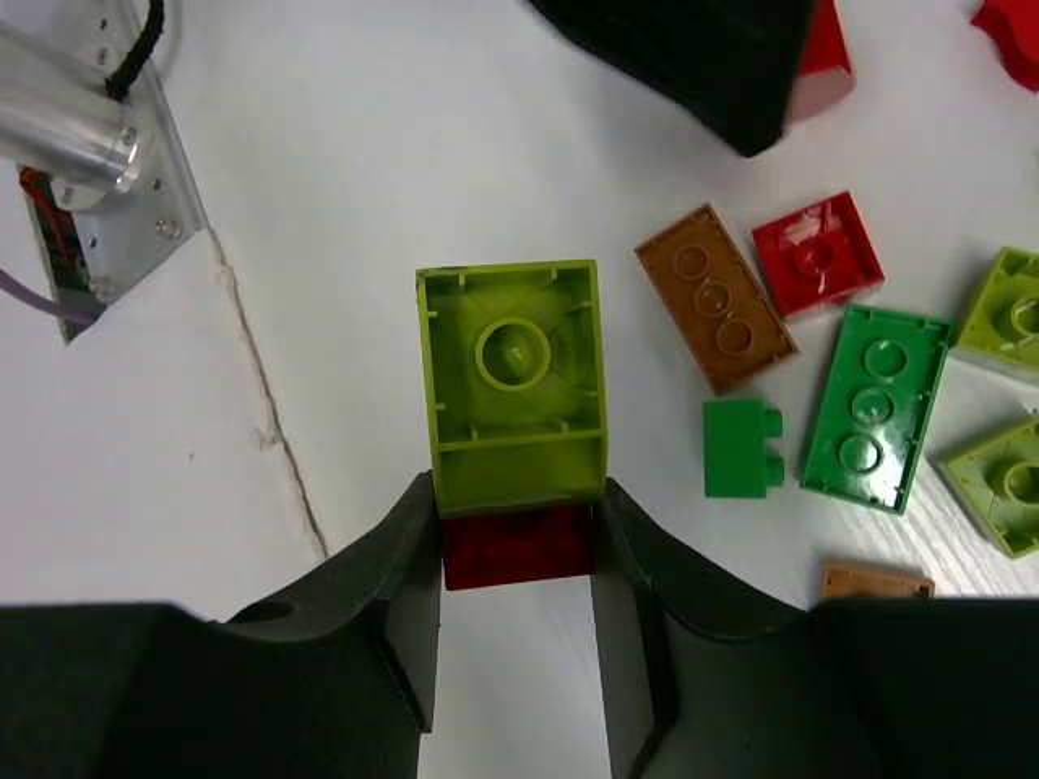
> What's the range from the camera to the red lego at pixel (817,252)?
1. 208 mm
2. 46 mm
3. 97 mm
1.
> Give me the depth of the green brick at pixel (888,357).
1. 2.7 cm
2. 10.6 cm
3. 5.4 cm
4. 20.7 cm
4.
